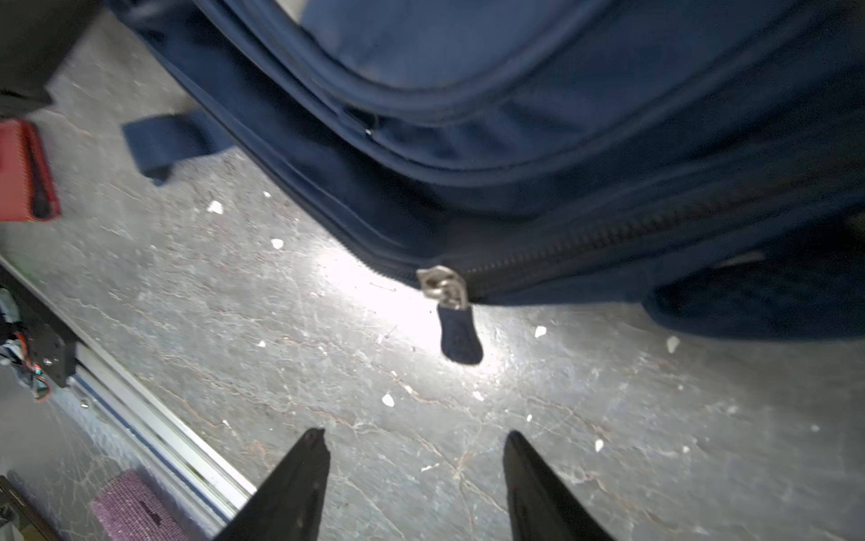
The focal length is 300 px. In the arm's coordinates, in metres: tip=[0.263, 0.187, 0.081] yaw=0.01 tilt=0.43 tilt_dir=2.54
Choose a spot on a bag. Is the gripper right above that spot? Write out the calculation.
Bag: at (419, 94)
Going straight down, the gripper lands at: (459, 343)
Offset right in the picture ≈ -0.001 m
Offset up in the picture ≈ 0.095 m
Picture right, in the arm's axes = (cos(yaw), sin(yaw)) = (cos(0.01), sin(0.01)) = (1.000, 0.010)
Picture up, in the arm's axes = (-sin(yaw), cos(yaw)) = (-0.010, 1.000)
Move = offset right * picture right + offset up * picture up = -0.001 * (1.000, 0.010) + 0.095 * (-0.010, 1.000) = (-0.002, 0.095) m
Target = tip + move = (0.263, 0.187) + (-0.002, 0.095) = (0.261, 0.282) m
Length of the move = sqrt((-0.002)^2 + 0.095^2) = 0.095 m
Lined up (within 0.02 m)? 0.095 >= 0.02, so no
